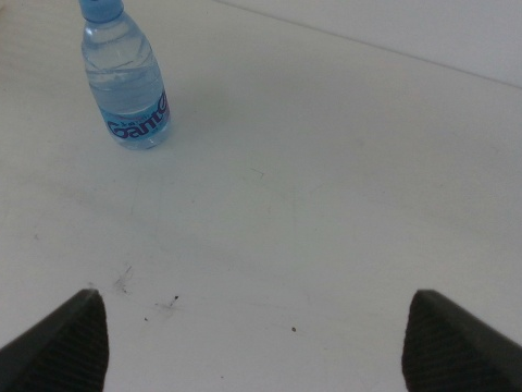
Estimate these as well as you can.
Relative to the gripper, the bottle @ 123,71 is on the left.
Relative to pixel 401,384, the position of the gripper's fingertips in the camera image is higher.
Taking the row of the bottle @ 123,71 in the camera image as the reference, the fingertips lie below it.
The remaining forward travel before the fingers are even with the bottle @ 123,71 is 13 inches.
